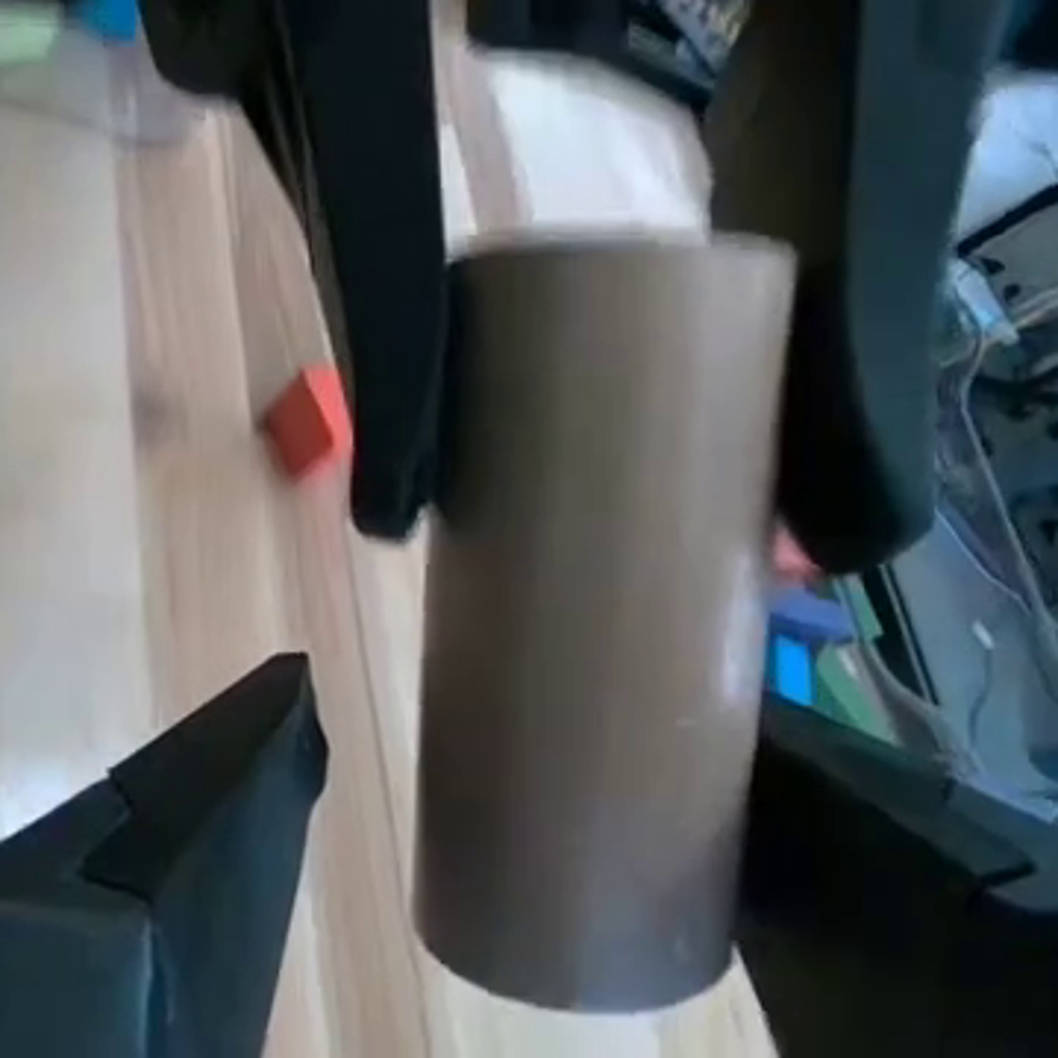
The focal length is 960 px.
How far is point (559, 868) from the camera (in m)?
0.076
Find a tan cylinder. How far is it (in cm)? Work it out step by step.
Position in the image: (592, 674)
Edges: (428, 606), (762, 631)
Apparent size = √((762 - 428)² + (631 - 606)²) = 335 px
Real size ≈ 2.8 cm
Distance = focal length × real size / apparent size = 960 × 2.8 / 335 = 8.0 cm
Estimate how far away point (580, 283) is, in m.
0.071
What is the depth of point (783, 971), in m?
0.085
